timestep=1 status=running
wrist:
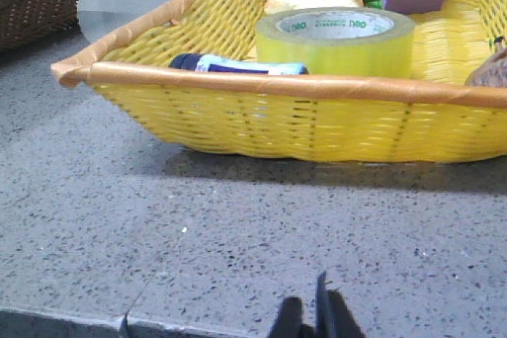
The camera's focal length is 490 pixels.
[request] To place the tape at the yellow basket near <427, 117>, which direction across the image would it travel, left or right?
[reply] Right.
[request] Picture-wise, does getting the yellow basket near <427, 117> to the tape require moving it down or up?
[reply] Up.
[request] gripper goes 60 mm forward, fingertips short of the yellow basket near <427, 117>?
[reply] Yes.
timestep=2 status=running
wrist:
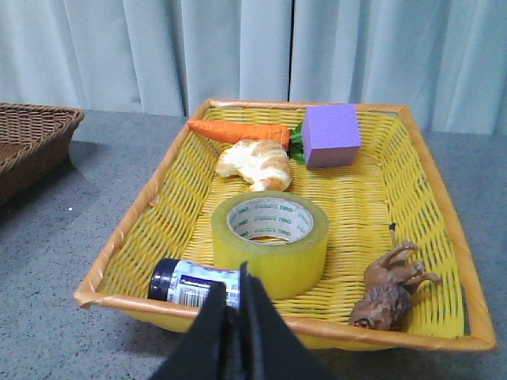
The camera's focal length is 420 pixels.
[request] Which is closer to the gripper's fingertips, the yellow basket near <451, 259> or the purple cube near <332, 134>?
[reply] The yellow basket.
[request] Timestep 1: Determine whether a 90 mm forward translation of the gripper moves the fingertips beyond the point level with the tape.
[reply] No.
